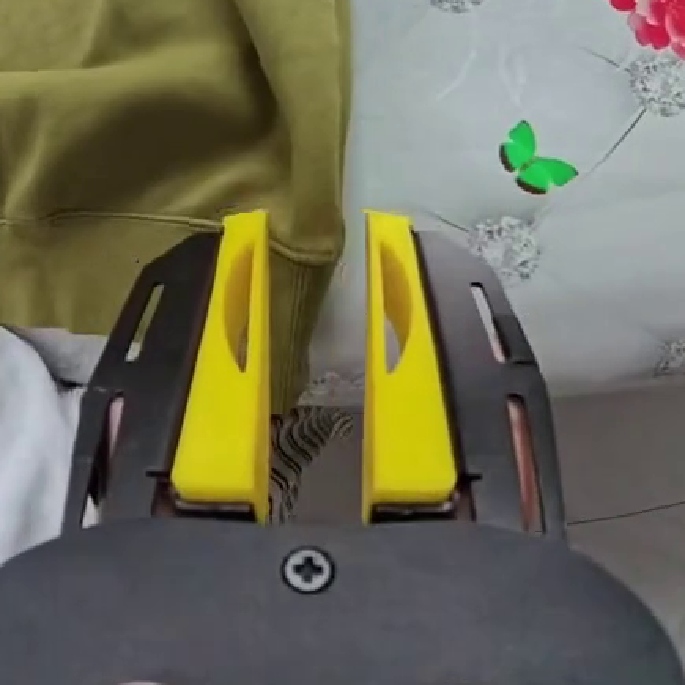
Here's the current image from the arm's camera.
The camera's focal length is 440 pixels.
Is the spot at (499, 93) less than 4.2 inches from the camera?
no
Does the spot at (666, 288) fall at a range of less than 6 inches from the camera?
no
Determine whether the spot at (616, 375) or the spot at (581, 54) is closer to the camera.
the spot at (581, 54)
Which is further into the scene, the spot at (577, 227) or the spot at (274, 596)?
the spot at (577, 227)
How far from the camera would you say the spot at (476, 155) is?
7.9 inches
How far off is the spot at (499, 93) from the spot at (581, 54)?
2.1 inches
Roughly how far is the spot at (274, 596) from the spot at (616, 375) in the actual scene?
9.1 inches
